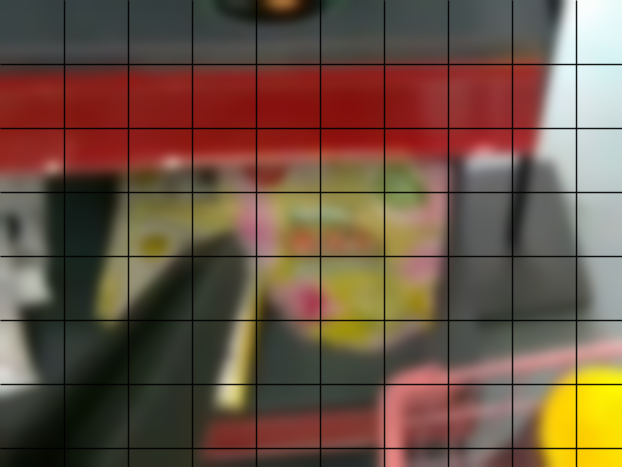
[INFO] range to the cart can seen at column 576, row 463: 31.4 centimetres.
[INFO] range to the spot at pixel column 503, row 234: 126.1 centimetres.
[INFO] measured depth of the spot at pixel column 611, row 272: 127.1 centimetres.
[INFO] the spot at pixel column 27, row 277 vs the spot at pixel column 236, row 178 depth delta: 13.8 centimetres.
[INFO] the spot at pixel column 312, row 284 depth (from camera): 61.9 centimetres.
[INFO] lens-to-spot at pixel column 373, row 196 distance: 55.2 centimetres.
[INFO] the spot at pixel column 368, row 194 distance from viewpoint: 55.3 centimetres.
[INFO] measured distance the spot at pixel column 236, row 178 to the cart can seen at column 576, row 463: 34.4 centimetres.
